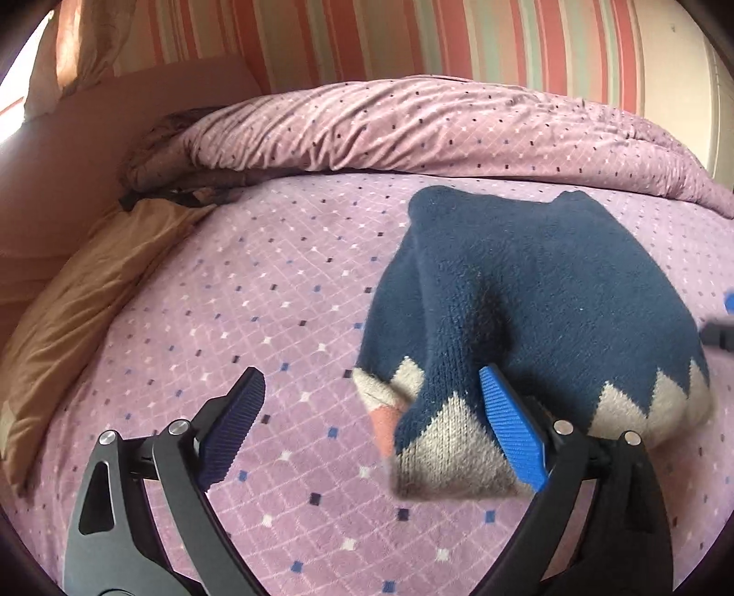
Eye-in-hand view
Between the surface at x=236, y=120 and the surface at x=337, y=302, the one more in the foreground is the surface at x=337, y=302.
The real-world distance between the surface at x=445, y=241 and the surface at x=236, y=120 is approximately 590 millimetres.
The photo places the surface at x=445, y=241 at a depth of 197 millimetres.
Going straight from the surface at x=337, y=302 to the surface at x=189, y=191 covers 604 millimetres.
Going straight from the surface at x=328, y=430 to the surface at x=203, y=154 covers 649 millimetres.
